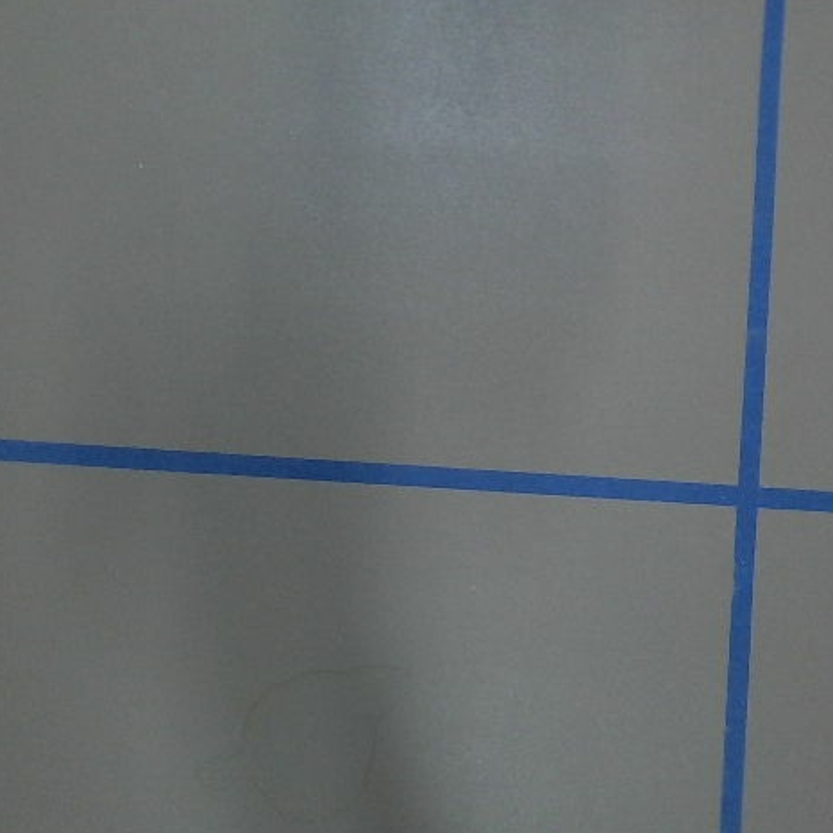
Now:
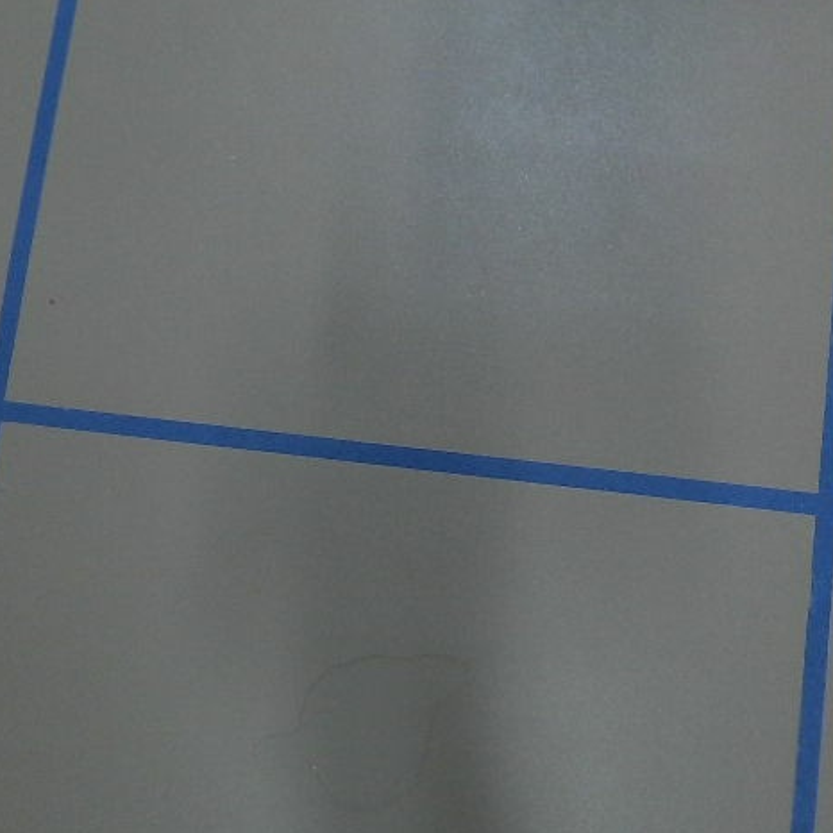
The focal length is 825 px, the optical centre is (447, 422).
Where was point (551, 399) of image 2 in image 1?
[480, 406]
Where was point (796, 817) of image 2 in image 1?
[726, 795]
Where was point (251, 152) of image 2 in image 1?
[159, 159]
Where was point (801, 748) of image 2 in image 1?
[730, 729]
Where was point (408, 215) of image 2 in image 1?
[328, 222]
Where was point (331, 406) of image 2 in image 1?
[259, 422]
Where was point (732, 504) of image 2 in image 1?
[658, 502]
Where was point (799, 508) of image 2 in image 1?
[721, 500]
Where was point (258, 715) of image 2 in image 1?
[201, 738]
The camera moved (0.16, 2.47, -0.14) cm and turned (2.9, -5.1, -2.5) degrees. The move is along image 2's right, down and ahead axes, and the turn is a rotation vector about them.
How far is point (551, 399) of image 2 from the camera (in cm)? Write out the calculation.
Match in image 1: (480, 406)
Lens distortion: small
Without the rotation = (480, 406) rotated by (-2.9, 5.1, 2.5) degrees = (554, 451)
Parallax in y = 451 - 399 = 52 px
Pixels from centre = 451 - 422 = 29 px
Depth = (focal length * move down - pixels from centre * move ahead) / parallax = (825 * 2.47 - 29 * (-0.14)) / 52 = (2037.75 - (-4.06)) / 52 = 2041.81 / 52 = 39.3 cm
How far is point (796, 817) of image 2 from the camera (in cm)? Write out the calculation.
Match in image 1: (726, 795)
Lens distortion: small
Without the rotation = (726, 795) rotated by (-2.9, 5.1, 2.5) degrees = (800, 875)
Parallax in y = 875 - 817 = 58 px
Pixels from centre = 875 - 422 = 453 px
Depth = (focal length * move down - pixels from centre * move ahead) / parallax = (825 * 2.47 - 453 * (-0.14)) / 58 = (2037.75 - (-63.42)) / 58 = 2101.17 / 58 = 36.2 cm
